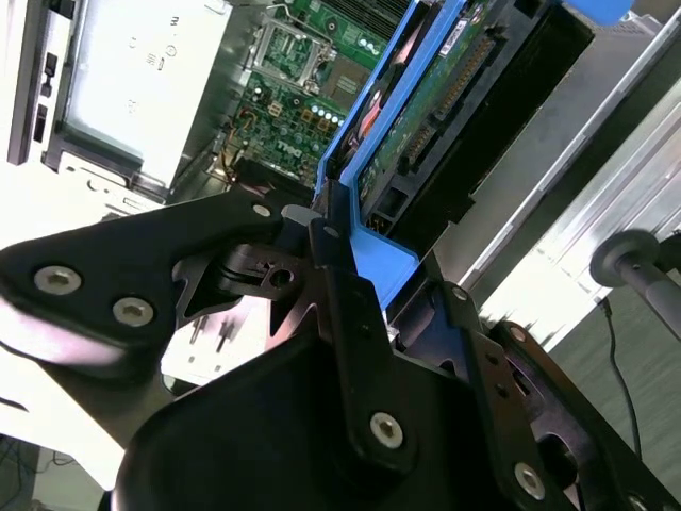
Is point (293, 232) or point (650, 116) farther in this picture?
point (650, 116)

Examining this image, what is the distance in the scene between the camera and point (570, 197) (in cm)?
29.4

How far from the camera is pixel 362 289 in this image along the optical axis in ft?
0.308

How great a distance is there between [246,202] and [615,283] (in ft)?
1.875

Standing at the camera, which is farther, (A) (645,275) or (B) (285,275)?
(A) (645,275)

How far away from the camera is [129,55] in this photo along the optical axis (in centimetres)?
26.0

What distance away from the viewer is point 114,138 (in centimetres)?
28.7

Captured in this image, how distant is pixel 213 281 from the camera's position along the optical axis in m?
0.103

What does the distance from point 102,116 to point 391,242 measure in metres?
0.246

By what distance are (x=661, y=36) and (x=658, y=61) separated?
1.4 centimetres

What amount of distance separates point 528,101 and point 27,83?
0.287m

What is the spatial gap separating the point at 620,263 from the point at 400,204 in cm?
49.7

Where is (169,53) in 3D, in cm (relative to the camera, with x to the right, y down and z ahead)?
(-10.6, -12.4, 26.0)

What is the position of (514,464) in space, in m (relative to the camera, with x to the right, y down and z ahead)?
(0.029, 0.036, 0.070)

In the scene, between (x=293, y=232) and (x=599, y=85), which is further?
(x=599, y=85)

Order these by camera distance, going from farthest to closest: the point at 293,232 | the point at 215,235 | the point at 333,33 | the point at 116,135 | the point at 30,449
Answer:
1. the point at 30,449
2. the point at 333,33
3. the point at 116,135
4. the point at 293,232
5. the point at 215,235

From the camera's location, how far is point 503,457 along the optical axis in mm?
70

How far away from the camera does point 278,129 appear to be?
0.423 meters

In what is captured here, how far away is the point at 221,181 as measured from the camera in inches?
16.27

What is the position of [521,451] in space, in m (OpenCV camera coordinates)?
(0.032, 0.035, 0.074)

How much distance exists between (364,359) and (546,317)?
574mm

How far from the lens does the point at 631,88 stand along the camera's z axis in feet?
0.859

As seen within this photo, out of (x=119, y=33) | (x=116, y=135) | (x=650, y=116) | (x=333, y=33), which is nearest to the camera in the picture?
(x=119, y=33)
